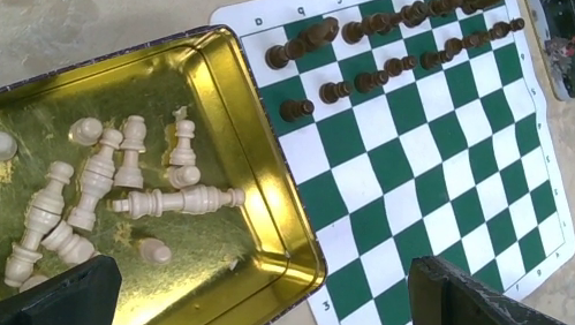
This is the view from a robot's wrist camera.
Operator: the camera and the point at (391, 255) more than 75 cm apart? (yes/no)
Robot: No.
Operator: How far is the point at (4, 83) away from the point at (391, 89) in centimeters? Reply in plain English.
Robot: About 27.6 cm, straight-line.
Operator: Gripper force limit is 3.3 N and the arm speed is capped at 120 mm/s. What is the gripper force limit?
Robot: 3.3 N
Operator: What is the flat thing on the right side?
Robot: It's a green and white chessboard.
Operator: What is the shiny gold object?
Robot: A metal tray
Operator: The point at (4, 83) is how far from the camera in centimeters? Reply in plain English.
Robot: The camera is 27.1 cm from the point at (4, 83).
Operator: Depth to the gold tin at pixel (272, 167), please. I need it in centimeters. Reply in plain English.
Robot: The depth is 30.6 cm.
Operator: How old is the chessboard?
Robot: Can't tell from the photo
